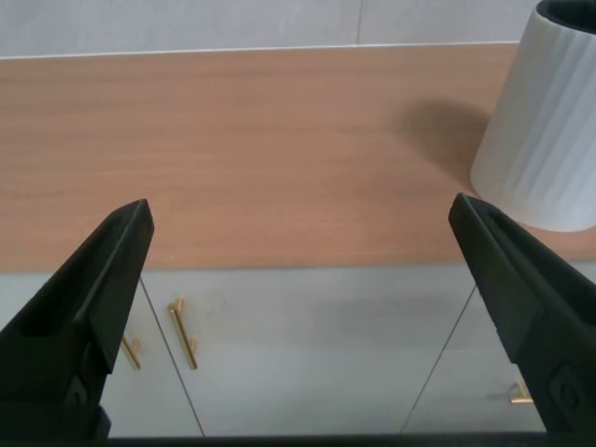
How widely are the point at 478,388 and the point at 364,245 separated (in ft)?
1.613

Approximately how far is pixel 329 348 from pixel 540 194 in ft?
1.100

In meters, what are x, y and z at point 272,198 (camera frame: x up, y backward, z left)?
(0.030, -0.478, 0.031)

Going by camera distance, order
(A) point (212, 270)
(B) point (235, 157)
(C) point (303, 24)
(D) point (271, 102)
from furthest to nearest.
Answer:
(C) point (303, 24), (D) point (271, 102), (B) point (235, 157), (A) point (212, 270)

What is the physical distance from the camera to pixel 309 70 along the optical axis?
0.759 metres

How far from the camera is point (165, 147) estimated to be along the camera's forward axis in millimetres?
551

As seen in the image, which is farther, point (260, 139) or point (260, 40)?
point (260, 40)

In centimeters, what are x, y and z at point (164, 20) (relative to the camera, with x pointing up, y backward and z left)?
(40.5, -78.7, 26.7)

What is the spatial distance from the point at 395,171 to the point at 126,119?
406 millimetres

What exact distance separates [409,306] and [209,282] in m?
0.248

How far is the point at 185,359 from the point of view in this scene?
59.4 cm

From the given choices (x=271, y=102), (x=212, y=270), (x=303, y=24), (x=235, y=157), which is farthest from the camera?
(x=303, y=24)

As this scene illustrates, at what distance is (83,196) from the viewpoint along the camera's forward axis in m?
0.469

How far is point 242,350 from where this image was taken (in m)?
0.579

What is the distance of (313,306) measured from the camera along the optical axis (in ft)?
1.625

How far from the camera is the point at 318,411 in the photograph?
804 millimetres

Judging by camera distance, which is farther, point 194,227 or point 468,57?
point 468,57

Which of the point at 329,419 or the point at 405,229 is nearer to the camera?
the point at 405,229

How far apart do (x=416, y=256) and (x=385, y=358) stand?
265 millimetres

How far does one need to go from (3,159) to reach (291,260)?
42.6 cm

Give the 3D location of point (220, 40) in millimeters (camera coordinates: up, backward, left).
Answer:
(378, -824, 161)

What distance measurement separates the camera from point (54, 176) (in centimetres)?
49.5

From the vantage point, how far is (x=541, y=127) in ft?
1.296
